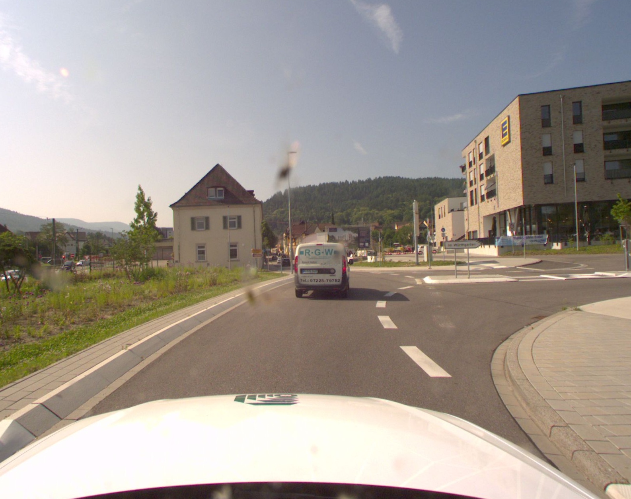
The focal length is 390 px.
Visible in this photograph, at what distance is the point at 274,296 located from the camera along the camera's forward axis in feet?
44.6

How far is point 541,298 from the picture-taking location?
509 inches

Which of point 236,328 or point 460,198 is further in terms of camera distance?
point 460,198

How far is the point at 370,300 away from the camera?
12352 millimetres

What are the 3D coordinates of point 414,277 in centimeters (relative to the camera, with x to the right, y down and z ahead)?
(555, 162, 2363)

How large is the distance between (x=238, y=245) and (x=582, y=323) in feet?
146

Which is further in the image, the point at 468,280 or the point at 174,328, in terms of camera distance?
the point at 468,280

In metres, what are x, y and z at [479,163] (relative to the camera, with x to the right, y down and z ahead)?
(24.00, -12.78, 62.34)

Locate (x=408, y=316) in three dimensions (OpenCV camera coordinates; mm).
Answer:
(2015, 1509, 9209)

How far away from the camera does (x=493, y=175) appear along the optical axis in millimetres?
56160

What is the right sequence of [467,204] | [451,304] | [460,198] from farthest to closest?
1. [460,198]
2. [467,204]
3. [451,304]

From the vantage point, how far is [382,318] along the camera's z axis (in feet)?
29.3

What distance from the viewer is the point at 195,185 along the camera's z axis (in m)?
50.5

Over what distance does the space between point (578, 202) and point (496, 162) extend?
13464 mm

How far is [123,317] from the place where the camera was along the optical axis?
9.13m

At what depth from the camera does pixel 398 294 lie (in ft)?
47.2

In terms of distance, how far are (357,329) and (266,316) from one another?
8.02 ft

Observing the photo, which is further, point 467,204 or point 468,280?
point 467,204

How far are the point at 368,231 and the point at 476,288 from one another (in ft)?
134

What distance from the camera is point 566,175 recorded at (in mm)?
45859

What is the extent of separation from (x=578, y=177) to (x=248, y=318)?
157ft

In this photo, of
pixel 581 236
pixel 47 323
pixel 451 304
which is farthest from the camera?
pixel 581 236

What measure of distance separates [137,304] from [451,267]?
25.2 metres
